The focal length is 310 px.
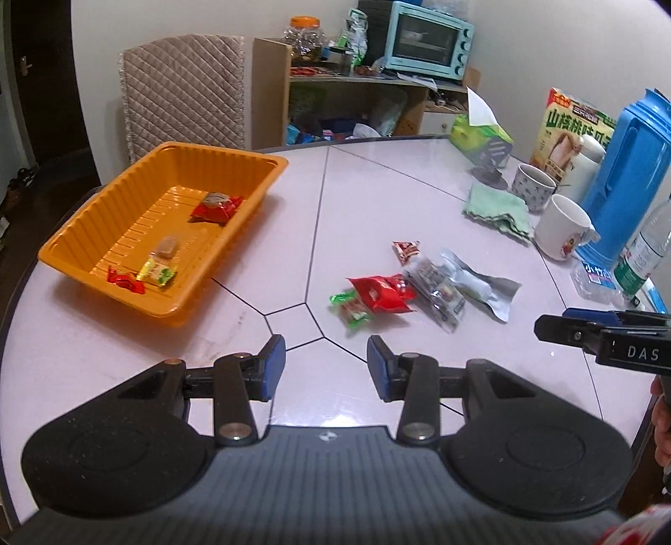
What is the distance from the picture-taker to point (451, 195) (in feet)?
1.672

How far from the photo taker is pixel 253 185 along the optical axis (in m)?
0.417

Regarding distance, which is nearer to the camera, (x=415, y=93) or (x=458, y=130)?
(x=458, y=130)

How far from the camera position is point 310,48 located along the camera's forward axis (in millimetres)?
930

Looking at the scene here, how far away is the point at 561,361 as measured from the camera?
0.939 ft

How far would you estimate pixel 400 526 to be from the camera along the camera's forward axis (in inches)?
1.37

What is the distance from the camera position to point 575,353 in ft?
0.964

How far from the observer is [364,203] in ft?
1.503

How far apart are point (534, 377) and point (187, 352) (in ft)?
1.181

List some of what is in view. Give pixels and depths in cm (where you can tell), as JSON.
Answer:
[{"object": "water bottle", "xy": [646, 251]}, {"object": "green cloth", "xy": [496, 209], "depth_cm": 45.0}, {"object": "tissue box", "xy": [482, 134], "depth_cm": 58.9}, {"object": "quilted chair", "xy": [184, 87], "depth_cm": 84.2}, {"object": "green-ended candy", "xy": [352, 310], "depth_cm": 29.8}, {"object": "silver pouch", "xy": [478, 285], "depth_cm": 33.1}]

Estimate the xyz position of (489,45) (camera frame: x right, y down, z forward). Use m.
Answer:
(0.698, -0.941, 0.961)

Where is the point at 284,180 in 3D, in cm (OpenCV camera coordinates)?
(-6.7, -13.4, 48.4)

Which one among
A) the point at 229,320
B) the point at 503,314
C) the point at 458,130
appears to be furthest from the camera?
the point at 458,130

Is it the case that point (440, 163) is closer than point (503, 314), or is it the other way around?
point (503, 314)

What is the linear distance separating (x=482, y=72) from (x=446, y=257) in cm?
123.0

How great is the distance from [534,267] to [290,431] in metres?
0.471

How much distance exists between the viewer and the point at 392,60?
992 millimetres

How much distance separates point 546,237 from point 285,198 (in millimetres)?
416
